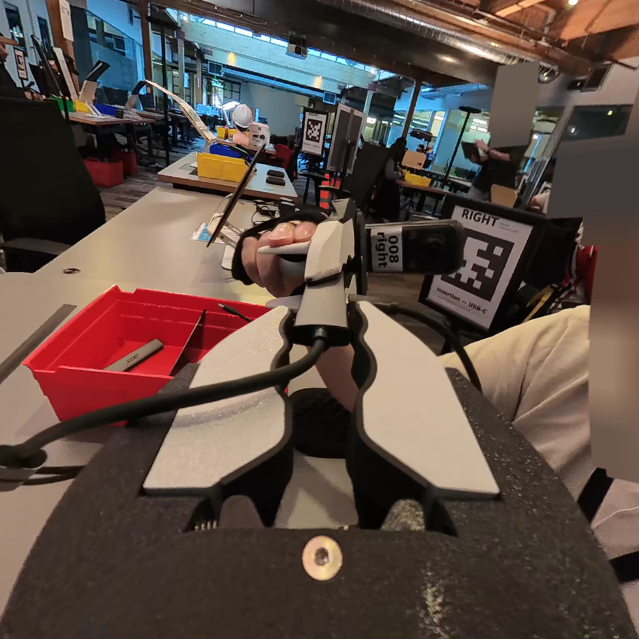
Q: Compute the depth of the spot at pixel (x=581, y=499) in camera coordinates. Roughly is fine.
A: It's 30 cm away.
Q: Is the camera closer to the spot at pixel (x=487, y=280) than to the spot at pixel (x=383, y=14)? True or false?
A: true
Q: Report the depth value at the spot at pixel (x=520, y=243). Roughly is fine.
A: Maybe 72 cm.
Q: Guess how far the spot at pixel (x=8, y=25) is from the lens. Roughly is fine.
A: Estimated at 471 cm.
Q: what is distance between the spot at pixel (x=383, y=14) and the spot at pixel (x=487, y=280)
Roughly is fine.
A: Straight line: 597 cm.
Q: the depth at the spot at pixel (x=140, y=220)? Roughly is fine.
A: That's 126 cm.
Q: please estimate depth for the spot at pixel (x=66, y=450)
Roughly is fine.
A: 39 cm.
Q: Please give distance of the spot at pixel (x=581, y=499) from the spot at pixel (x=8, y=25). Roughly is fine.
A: It comes to 759 cm.
